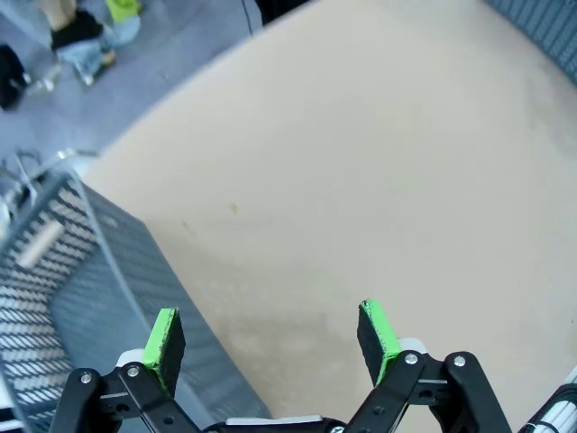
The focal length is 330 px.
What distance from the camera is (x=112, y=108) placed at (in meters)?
1.538

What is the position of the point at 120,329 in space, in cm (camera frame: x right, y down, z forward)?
(-19.6, 13.1, 33.4)

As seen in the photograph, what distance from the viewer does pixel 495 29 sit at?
363 mm

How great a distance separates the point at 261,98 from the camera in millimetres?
380

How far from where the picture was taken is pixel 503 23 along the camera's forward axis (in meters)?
0.364

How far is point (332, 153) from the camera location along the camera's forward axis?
13.81 inches

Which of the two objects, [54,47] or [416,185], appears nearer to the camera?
[416,185]

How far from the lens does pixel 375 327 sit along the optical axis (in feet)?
0.390

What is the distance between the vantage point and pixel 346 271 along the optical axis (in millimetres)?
320

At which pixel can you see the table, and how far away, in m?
[361, 161], 0.344 m

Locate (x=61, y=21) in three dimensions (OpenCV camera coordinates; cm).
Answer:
(-119.5, -104.1, 119.7)

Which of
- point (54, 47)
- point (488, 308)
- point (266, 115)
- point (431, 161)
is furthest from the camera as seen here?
point (54, 47)

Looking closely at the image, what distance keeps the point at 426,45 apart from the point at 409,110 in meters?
0.116

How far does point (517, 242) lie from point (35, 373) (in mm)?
565

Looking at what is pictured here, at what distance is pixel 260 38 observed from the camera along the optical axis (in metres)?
0.406

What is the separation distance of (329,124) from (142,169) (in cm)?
23.5

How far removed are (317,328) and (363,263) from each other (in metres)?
0.079

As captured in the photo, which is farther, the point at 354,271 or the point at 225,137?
the point at 225,137
